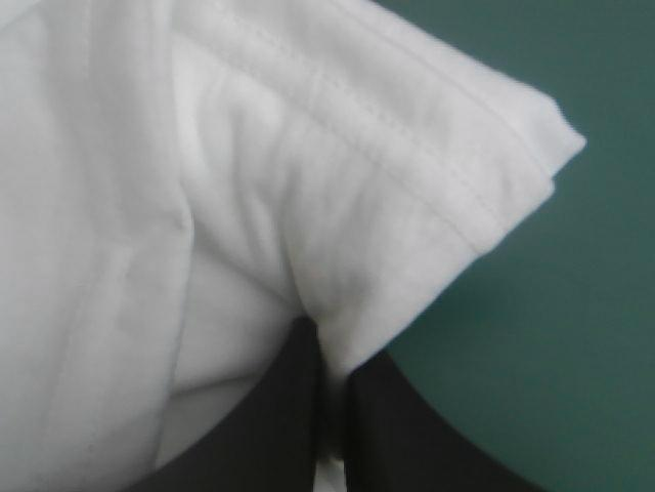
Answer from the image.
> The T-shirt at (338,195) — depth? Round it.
12 centimeters.
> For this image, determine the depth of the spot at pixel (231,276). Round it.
13 centimeters.
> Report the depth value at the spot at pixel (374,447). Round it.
7 centimeters.
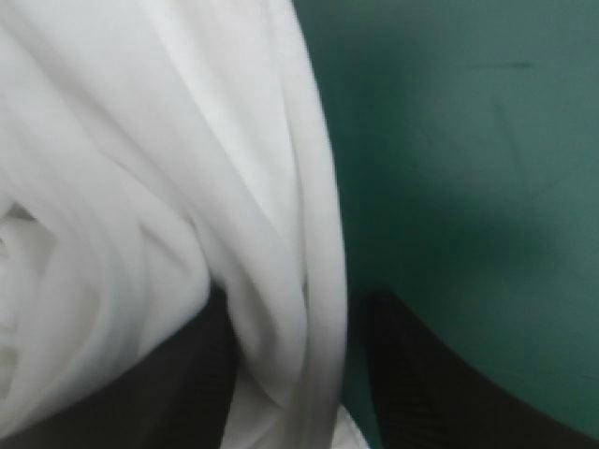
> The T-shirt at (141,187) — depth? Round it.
11 centimeters.
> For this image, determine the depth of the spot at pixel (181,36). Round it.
10 centimeters.
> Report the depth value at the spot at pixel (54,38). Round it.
10 centimeters.
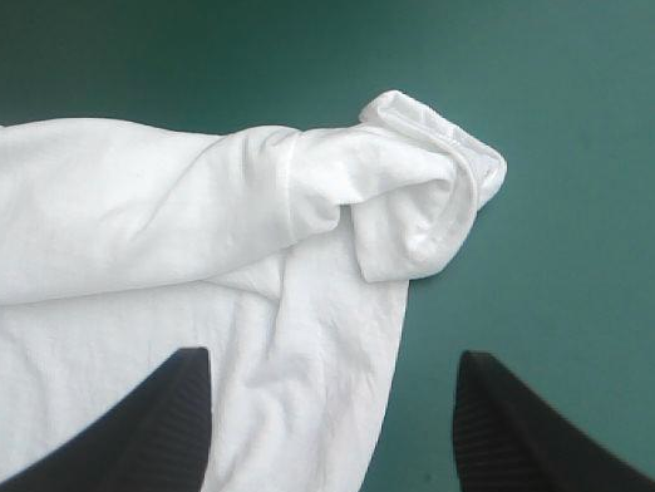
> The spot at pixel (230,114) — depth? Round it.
37 centimeters.
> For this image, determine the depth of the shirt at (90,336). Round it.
35 centimeters.
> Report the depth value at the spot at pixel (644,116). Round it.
37 centimeters.
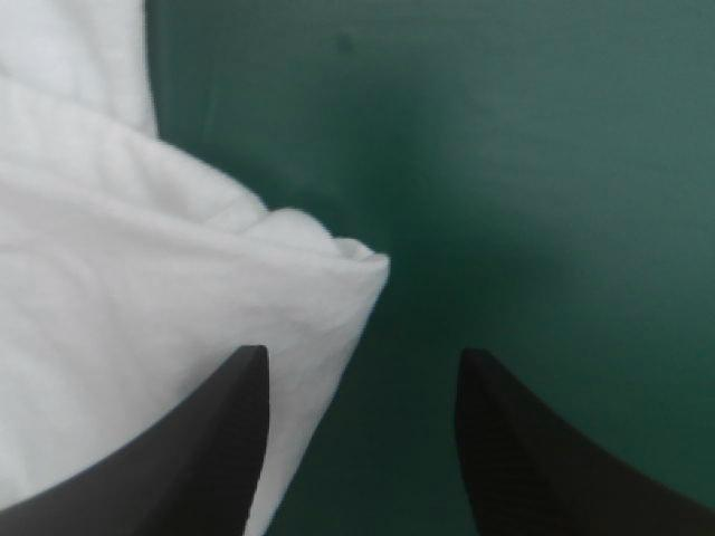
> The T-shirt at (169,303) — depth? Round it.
14 centimeters.
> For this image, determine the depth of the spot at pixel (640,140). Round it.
14 centimeters.
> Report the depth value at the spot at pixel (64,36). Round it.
14 centimeters.
